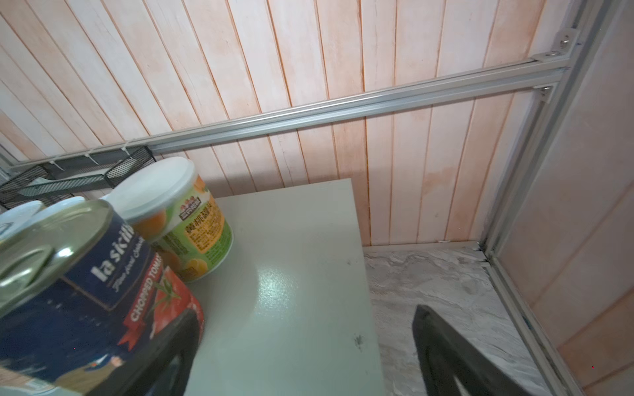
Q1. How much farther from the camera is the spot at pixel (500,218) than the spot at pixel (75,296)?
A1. 389 millimeters

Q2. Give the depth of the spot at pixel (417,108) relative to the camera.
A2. 411 millimeters

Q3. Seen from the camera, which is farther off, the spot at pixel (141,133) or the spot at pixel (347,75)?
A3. The spot at pixel (141,133)

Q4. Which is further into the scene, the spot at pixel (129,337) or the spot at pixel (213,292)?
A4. The spot at pixel (213,292)

